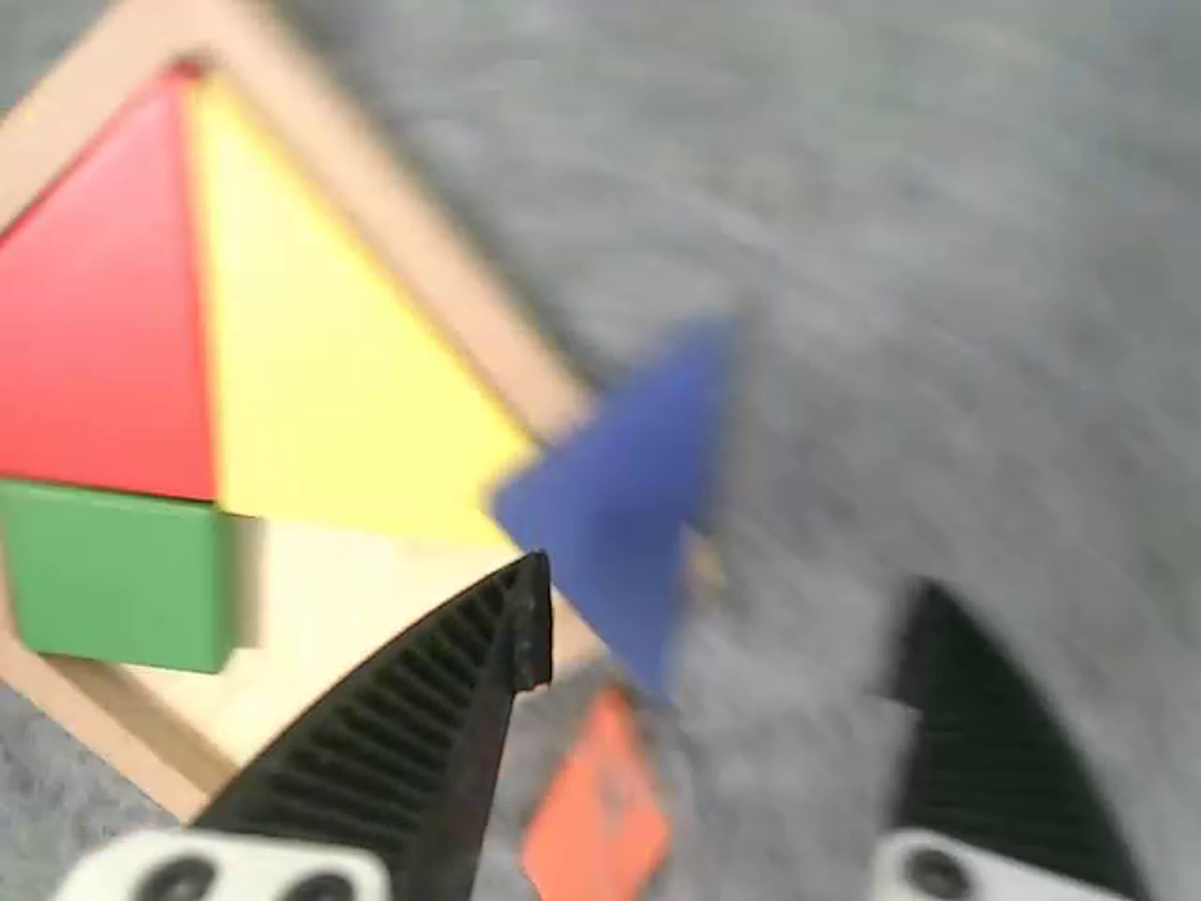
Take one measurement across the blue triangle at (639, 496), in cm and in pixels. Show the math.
Actual size ~ 3.0 cm
Edge pixels: (525, 471), (704, 511)
Size in the image = sqrt((704 - 525)**2 + (511 - 471)**2) = 183 px
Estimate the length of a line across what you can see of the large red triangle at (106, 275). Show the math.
Actual size ~ 5.7 cm
Edge pixels: (106, 126), (106, 487)
Size in the image = 487 - 126 = 361 px
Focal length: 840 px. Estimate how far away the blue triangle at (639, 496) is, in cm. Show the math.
Distance from the camera = focal length * actual size / size in the image = 840 * 3.0 / 183 = 13.8 cm
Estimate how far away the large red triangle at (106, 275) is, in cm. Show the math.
Distance from the camera = focal length * actual size / size in the image = 840 * 5.7 / 361 = 13.3 cm
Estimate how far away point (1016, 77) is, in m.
0.13
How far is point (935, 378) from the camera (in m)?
0.14
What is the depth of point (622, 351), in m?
0.14
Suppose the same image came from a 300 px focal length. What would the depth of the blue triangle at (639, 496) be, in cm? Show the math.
Distance from the camera = focal length * actual size / size in the image = 300 * 3.0 / 183 = 4.9 cm
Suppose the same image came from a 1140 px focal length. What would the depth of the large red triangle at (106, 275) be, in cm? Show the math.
Distance from the camera = focal length * actual size / size in the image = 1140 * 5.7 / 361 = 18.0 cm
